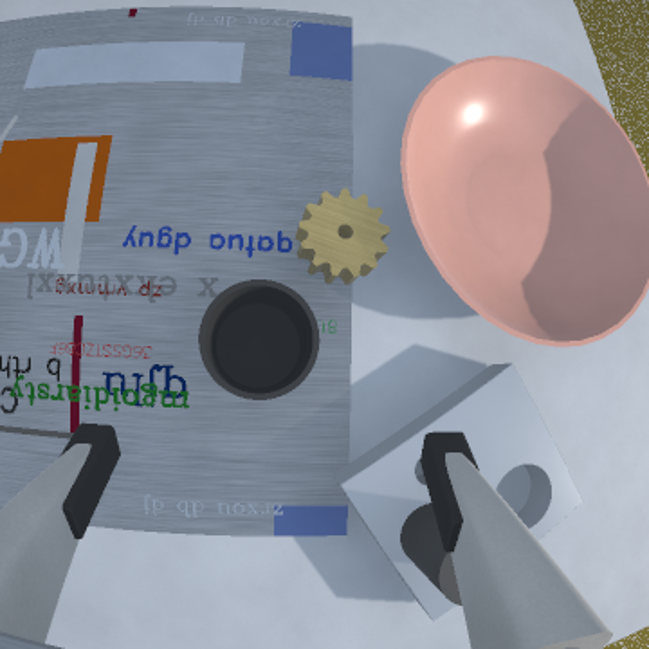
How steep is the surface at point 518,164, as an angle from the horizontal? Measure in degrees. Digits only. 0
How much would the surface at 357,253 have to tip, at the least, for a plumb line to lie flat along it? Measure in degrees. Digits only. 90
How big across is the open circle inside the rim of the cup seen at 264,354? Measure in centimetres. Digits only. 4.9
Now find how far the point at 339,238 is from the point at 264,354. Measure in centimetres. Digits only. 7.3
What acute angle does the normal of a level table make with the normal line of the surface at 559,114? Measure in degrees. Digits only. 45
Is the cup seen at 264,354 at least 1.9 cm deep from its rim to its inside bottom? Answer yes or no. yes
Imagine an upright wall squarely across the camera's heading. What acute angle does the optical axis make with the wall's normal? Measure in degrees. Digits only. 79
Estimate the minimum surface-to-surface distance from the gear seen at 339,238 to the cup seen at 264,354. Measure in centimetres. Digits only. 2.2
